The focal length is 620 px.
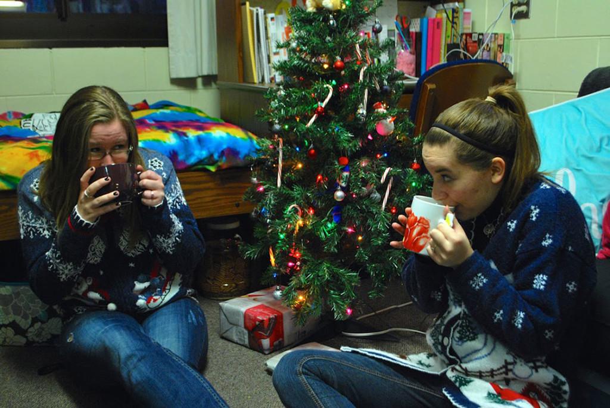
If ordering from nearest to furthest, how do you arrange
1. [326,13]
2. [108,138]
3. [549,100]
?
[108,138], [326,13], [549,100]

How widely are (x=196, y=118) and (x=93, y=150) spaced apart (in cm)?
108

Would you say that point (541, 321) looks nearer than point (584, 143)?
Yes

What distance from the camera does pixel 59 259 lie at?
5.07ft

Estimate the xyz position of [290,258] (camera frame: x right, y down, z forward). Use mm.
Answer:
(-46, 171, 1948)

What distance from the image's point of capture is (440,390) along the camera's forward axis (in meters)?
1.18

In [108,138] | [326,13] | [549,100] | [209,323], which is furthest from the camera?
[549,100]

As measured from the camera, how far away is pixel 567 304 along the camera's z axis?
3.48 ft

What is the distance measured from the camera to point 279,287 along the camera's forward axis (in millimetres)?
2031

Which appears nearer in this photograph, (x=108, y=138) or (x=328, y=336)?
(x=108, y=138)

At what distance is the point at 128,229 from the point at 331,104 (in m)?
0.71

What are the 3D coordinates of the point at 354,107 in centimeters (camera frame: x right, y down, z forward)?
(15, -29, 187)

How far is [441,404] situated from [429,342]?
0.39 ft

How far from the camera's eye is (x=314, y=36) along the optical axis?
6.04 ft

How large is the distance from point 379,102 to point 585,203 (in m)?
0.66

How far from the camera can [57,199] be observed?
5.27ft

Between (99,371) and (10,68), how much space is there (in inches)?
67.4

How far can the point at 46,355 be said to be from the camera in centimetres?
199

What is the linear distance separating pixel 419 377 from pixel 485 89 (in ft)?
4.11

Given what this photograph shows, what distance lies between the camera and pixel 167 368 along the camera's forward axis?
141cm

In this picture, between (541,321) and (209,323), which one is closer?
(541,321)

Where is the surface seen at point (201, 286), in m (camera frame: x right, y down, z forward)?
(-0.41, 0.32, 2.44)

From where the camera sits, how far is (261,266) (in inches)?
100
